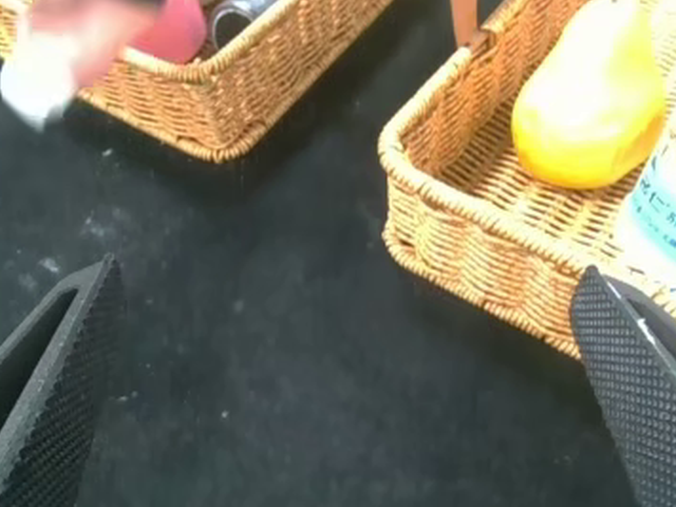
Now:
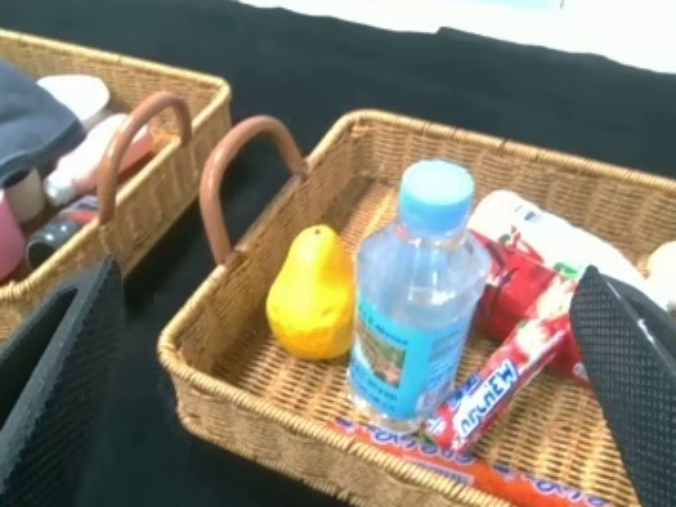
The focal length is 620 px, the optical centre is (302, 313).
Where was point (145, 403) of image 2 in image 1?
[343, 224]
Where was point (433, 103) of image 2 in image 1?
out of view
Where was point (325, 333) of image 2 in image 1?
[603, 148]
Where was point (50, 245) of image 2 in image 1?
[244, 16]
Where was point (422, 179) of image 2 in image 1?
out of view
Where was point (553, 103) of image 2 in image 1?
out of view
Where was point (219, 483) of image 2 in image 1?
[434, 328]
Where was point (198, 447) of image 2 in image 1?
[409, 283]
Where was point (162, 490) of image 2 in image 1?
[363, 328]
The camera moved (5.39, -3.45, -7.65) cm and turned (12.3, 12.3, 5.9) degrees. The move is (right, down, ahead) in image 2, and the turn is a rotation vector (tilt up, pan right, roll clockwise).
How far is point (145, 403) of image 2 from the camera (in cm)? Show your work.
Match in image 1: (343, 224)
Lens distortion: small
With the camera's turn undone = (343, 224) rotated by (-12.3, -12.3, -5.9) degrees = (207, 361)
Disparity in x = 207 - 145 = 62 px
Pixels from centre = 207 - 302 = -95 px
Depth = (focal length * move right - pixels from centre * move ahead) / disparity = (620 * 5.39 - (-95) * (-7.65)) / 62 = (3341.8 - 726.75) / 62 = 2615.05 / 62 = 42.2 cm
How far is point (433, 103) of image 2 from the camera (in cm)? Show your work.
Match in image 1: out of view, so can't triangulate
Estimated depth ~ 65.8 cm
